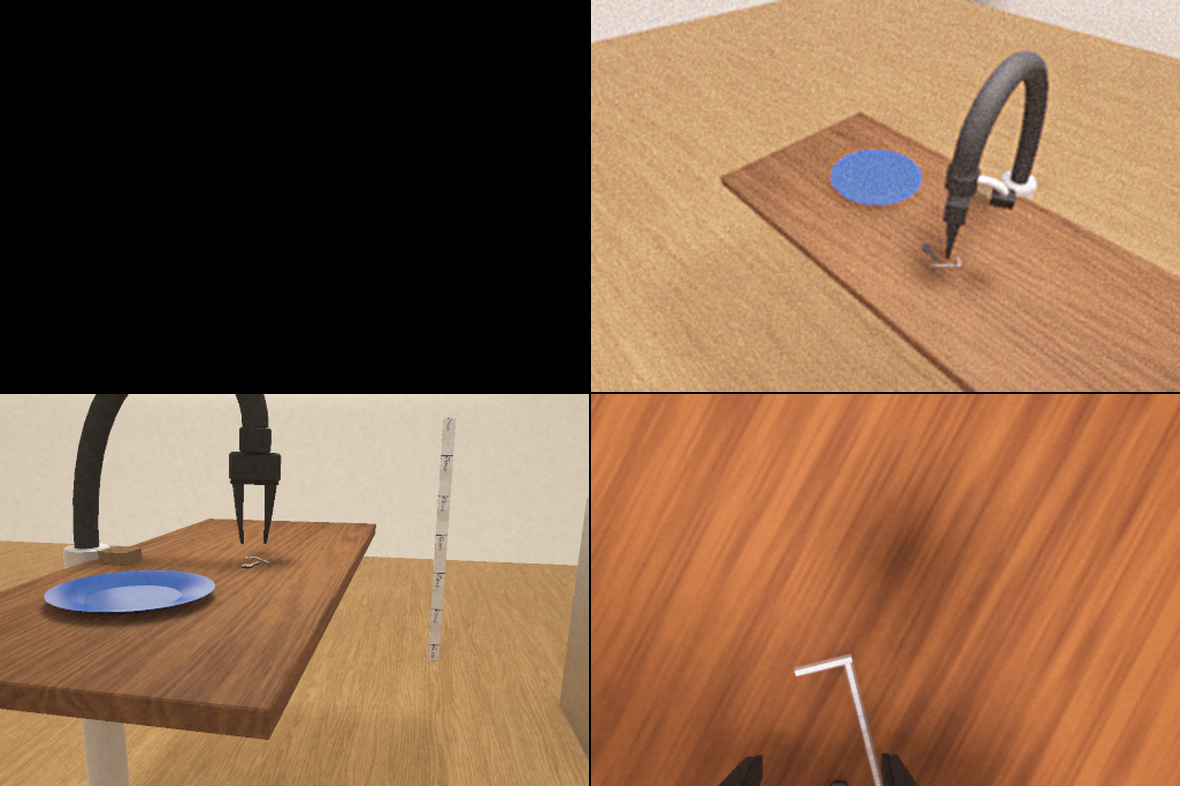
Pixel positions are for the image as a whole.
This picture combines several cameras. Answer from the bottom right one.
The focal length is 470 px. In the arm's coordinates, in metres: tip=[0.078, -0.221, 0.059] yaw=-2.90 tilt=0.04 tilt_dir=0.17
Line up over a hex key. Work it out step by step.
Hex key: pixel (856, 706)
Where the gripper would land: (831, 725)
Gap right in the image: about 0.012 m
Gap up in the image: about 0.009 m
Image right, in the arm's axes = (cos(yaw), sin(yaw)) = (cos(-2.90), sin(-2.90)) = (-0.971, -0.239)
Image up, in the arm's axes = (-sin(yaw), cos(yaw)) = (0.239, -0.971)
Move = gap right * image right + gap up * image up = 0.012 * (-0.971, -0.239) + 0.009 * (0.239, -0.971) = (-0.010, -0.012) m
Target = tip + move = (0.078, -0.221) + (-0.010, -0.012) = (0.068, -0.233) m
Distance to move = sqrt((-0.010)^2 + (-0.012)^2) = 0.016 m
Lined up before moving (within 0.02 m)? 0.016 < 0.02, so yes
